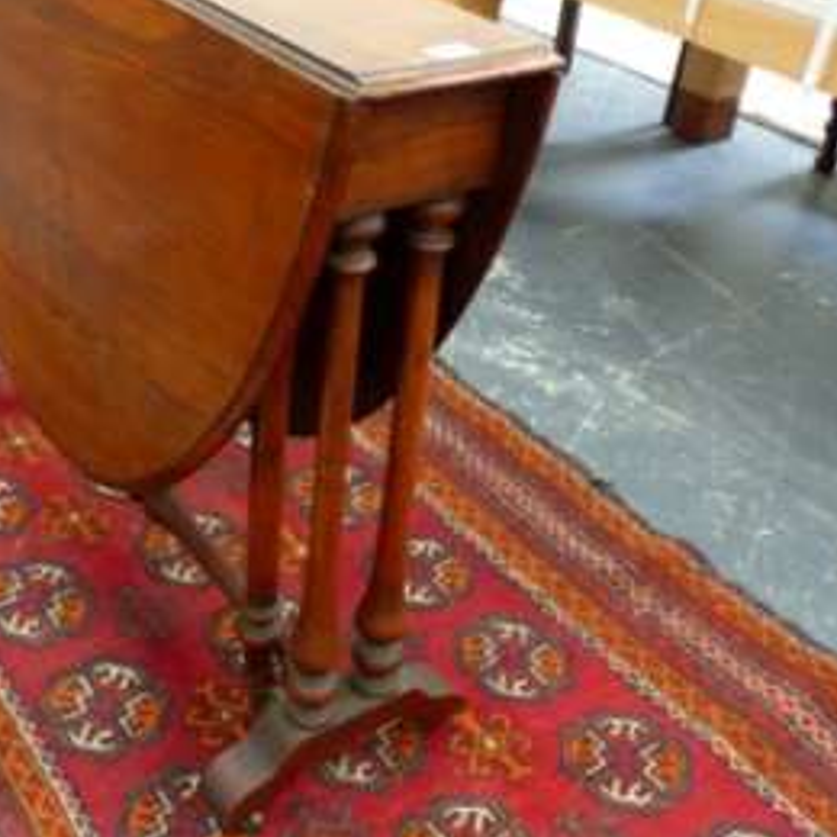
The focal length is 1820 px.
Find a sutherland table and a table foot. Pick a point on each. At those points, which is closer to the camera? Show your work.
Sutherland table: at (220, 226), depth ≈ 167.6 cm
Table foot: at (317, 738), depth ≈ 189.4 cm
Compare the depths: 167.6 < 189.4
Closer: sutherland table
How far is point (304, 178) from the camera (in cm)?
155.7
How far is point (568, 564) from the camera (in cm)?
226.5
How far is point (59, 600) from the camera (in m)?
2.160
